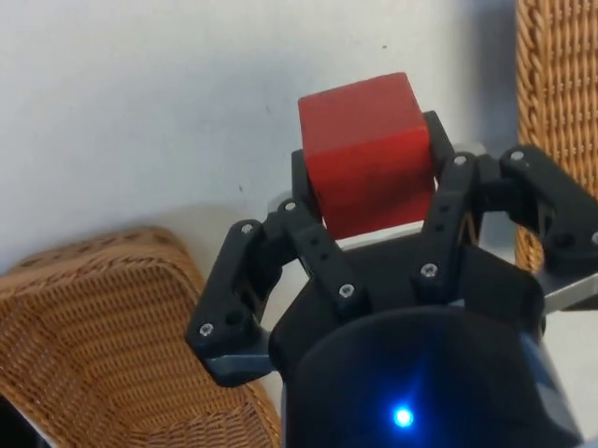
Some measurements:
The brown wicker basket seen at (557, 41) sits 14.1 inches from the camera.
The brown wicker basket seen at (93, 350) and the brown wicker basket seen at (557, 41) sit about 17.5 inches from each other.
